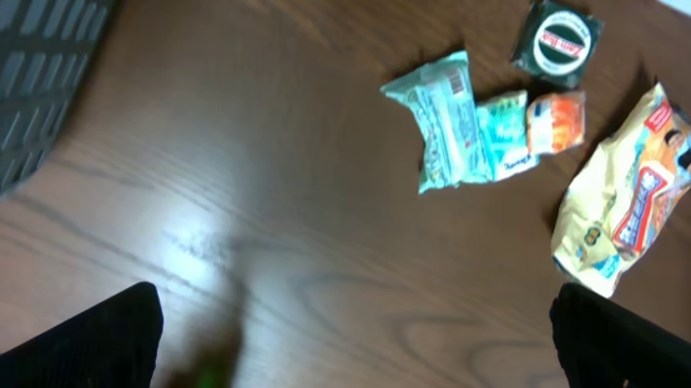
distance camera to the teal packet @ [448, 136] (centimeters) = 35.9
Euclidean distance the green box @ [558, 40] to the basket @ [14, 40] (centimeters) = 39.7
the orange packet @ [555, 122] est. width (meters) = 0.053
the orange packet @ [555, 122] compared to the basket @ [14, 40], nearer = basket
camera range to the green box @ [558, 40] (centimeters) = 36.7
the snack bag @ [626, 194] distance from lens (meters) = 0.394
